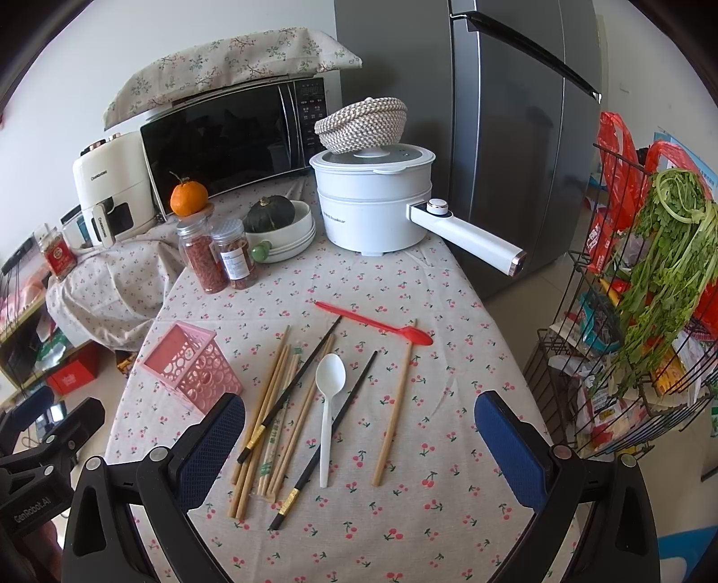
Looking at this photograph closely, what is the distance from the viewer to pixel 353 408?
30.2 centimetres

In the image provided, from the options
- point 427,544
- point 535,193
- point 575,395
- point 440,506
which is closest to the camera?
point 427,544

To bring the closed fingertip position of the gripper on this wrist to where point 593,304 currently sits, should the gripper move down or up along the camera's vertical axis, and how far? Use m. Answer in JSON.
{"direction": "up", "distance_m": 0.052}

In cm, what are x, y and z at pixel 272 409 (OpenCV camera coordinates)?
(-10.2, 10.8, 29.4)

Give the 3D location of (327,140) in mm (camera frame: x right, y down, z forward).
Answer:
(-62, -321, 432)

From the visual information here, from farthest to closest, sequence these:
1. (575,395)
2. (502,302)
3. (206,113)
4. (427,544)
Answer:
(502,302), (206,113), (575,395), (427,544)

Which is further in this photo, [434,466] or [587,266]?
[587,266]

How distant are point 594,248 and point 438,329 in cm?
27.9

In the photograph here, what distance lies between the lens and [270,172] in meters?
0.590

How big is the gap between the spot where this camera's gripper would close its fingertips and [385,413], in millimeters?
183

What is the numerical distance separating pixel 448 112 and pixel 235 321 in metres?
0.589

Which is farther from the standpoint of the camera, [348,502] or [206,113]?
[206,113]

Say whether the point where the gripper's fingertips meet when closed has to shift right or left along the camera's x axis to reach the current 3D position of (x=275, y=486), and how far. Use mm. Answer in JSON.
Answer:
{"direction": "left", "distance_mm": 88}

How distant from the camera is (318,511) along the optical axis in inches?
8.53

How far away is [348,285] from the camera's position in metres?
0.462

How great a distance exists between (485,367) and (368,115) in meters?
0.426

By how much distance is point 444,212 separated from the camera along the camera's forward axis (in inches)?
15.87

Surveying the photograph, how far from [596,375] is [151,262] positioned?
93.0cm

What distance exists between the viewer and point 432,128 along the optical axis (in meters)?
0.514

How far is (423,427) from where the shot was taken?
0.912ft

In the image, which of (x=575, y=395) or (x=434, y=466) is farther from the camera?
(x=575, y=395)

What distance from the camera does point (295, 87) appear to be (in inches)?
18.22

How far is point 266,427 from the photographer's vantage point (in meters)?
0.281

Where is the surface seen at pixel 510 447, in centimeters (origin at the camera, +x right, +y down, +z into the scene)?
(5.0, 4.4, 7.5)

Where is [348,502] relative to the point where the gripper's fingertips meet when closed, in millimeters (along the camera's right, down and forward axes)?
(-14, 144, 94)

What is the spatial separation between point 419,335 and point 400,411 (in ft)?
0.374

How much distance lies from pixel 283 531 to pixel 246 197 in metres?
0.701
